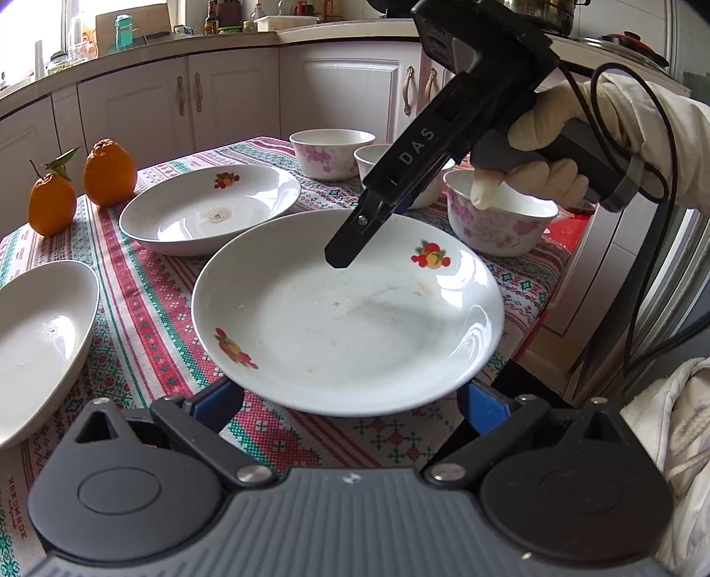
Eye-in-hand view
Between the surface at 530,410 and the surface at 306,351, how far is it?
0.125 metres
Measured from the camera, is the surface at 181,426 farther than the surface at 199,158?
no
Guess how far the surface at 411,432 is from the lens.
0.148 metres
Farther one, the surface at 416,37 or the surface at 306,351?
the surface at 416,37
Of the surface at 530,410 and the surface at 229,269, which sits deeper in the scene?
the surface at 229,269
